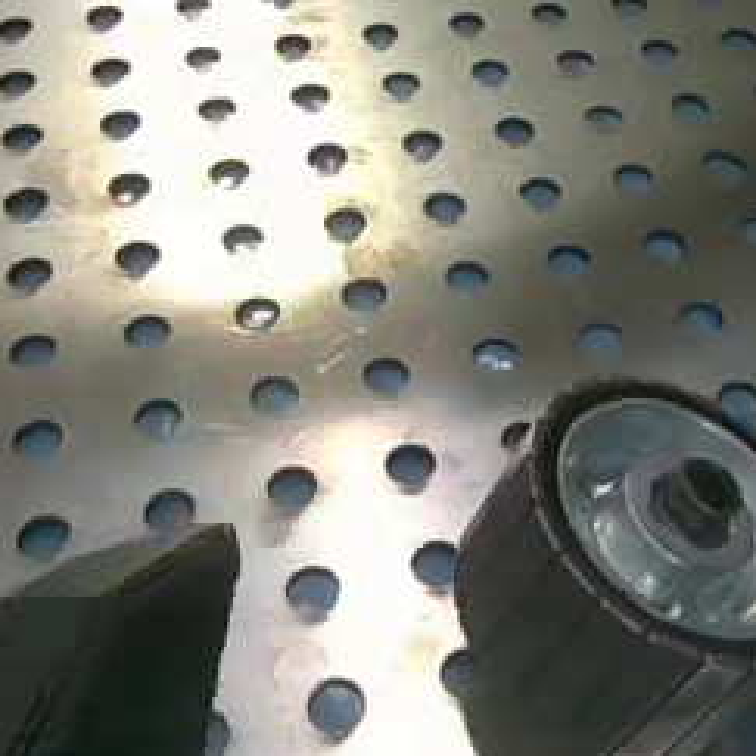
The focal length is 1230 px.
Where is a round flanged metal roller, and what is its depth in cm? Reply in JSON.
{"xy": [651, 570], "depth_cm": 11.7}
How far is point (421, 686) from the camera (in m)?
0.14
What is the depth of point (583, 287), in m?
0.17
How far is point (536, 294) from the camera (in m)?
0.17
